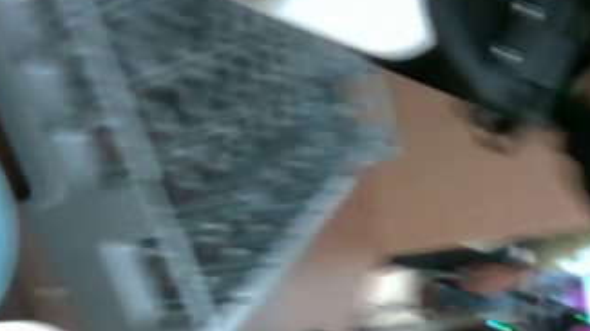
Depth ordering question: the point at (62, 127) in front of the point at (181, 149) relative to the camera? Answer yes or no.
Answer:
yes
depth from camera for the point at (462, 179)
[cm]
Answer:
93.8
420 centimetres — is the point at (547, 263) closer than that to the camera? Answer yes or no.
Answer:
yes
